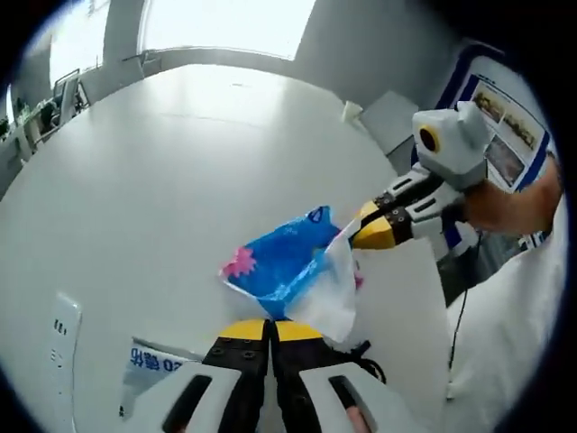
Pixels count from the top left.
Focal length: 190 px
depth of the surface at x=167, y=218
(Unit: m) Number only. 0.218
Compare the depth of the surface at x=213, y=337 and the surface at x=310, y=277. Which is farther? surface at x=213, y=337
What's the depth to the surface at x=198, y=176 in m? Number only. 0.270
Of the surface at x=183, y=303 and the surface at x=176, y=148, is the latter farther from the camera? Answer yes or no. Yes
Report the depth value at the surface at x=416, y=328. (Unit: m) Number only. 0.201
